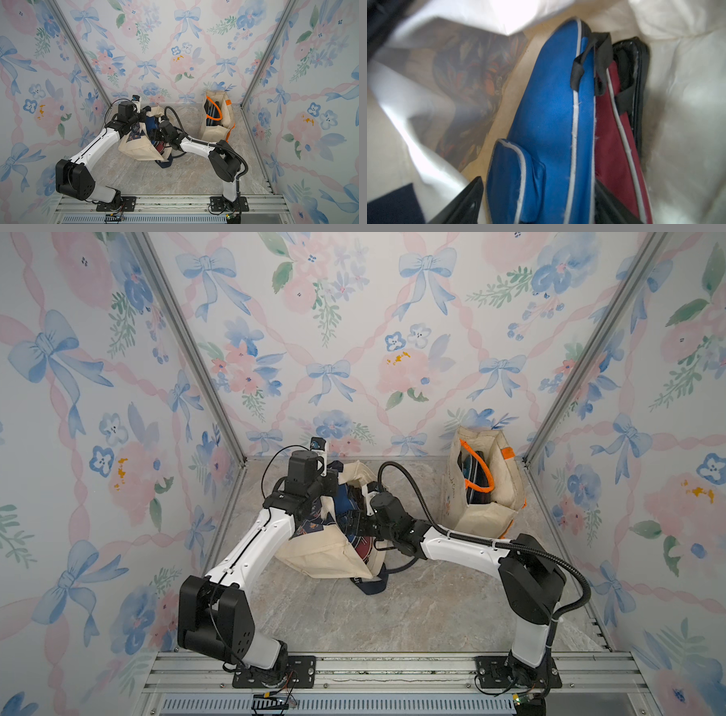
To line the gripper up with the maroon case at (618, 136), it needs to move 7.3cm to the right.
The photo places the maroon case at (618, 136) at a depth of 11.7cm.
